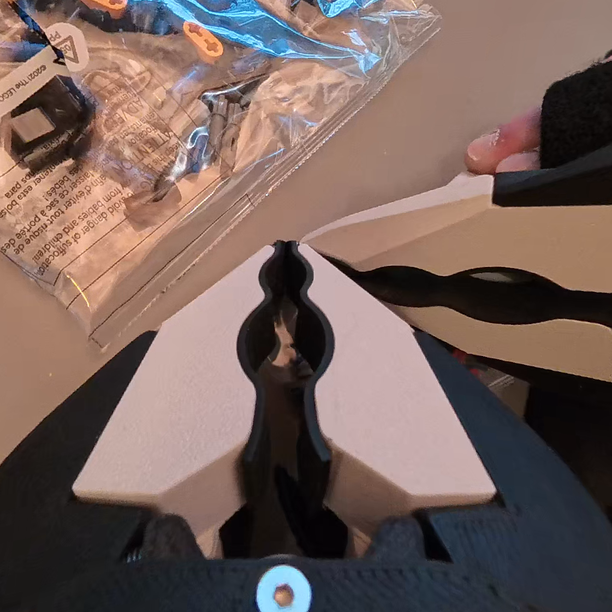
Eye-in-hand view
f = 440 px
I'm trying to tell which is farther from the camera, point <118, 303> or point <290, 58>.
Point <290, 58>.
Estimate the distance between the camera and point <83, 203>. Give it in mm. Don't use digits.
One hundred twenty-eight millimetres.
Estimate the camera's range to point <3, 313>. Give it in mm. Don't use digits.
One hundred seventeen millimetres.
I need to know: is point <143, 67> over 250 millimetres from the camera? Yes or no?
No.
